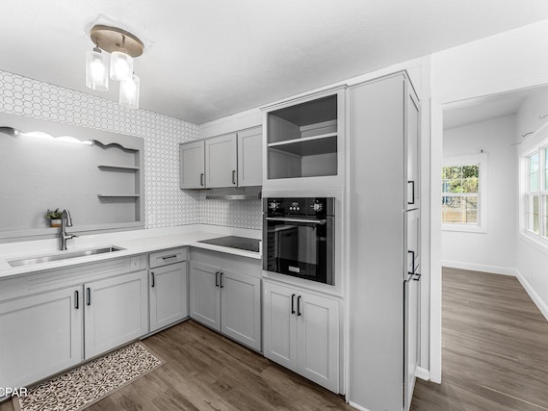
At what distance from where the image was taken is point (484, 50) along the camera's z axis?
74.8 inches

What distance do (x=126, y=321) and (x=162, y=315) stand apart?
37cm

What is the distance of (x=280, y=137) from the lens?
2.33 m

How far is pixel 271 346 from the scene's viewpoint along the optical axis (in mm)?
2239

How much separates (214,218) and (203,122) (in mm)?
1424

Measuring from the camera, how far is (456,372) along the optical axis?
223 centimetres

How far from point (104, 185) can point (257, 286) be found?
210 cm

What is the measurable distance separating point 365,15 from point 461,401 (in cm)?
268

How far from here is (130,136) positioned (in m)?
3.05

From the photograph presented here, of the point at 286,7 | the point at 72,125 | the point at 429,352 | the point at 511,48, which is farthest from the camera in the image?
the point at 72,125

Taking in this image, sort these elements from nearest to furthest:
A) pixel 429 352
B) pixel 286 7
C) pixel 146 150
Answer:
pixel 286 7, pixel 429 352, pixel 146 150

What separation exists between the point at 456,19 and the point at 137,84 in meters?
2.10

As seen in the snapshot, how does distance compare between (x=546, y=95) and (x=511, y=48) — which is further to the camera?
(x=546, y=95)

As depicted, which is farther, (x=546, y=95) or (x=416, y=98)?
(x=546, y=95)

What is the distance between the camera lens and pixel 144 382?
2029 millimetres

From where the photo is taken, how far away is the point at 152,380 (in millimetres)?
2055

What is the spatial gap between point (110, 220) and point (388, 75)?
10.1 feet

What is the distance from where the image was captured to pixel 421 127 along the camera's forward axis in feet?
7.04

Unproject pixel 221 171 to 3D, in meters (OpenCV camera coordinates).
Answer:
(-0.63, -0.40, 3.08)

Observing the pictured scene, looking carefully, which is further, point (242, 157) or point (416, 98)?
point (242, 157)

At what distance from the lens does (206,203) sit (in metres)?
3.82

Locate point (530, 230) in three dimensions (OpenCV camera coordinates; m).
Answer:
(3.92, 0.38, 4.16)

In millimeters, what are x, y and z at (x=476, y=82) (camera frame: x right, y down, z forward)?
(1466, -897, 1956)
